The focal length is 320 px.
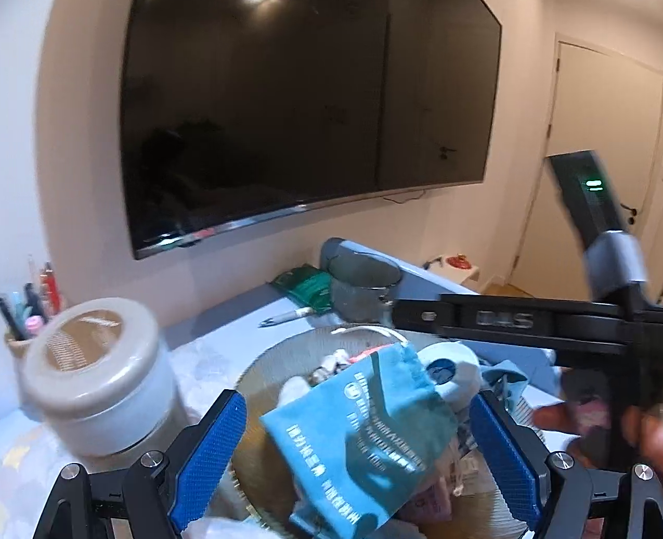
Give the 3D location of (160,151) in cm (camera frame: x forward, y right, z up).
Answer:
(24.7, -15.5, 11.0)

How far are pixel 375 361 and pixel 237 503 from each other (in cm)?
13.5

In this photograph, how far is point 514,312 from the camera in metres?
0.116

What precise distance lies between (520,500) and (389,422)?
14.2cm

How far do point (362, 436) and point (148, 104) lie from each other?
12.22 inches

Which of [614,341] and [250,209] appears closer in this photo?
[614,341]

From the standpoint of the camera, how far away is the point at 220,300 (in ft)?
1.590

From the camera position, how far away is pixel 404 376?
21.8cm

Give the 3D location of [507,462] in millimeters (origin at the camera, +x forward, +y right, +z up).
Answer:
(70, 51, -55)

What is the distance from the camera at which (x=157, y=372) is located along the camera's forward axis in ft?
0.340

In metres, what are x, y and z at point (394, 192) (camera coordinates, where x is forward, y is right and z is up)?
(0.555, 0.110, 0.139)

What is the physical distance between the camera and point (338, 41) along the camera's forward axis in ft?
1.099

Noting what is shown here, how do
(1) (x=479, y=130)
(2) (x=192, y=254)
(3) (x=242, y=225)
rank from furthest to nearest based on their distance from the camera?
(1) (x=479, y=130)
(2) (x=192, y=254)
(3) (x=242, y=225)

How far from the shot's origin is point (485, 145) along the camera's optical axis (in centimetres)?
82.0

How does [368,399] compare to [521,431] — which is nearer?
[521,431]

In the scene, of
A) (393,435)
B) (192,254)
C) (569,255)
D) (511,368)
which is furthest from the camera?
(569,255)

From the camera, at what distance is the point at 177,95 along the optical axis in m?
0.236

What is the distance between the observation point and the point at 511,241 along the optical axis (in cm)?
201.0

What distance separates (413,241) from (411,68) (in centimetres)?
55.3

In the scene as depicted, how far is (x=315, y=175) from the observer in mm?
401

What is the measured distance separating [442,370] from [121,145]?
1.132 ft

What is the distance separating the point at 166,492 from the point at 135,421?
0.046m

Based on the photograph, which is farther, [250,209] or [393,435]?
[250,209]
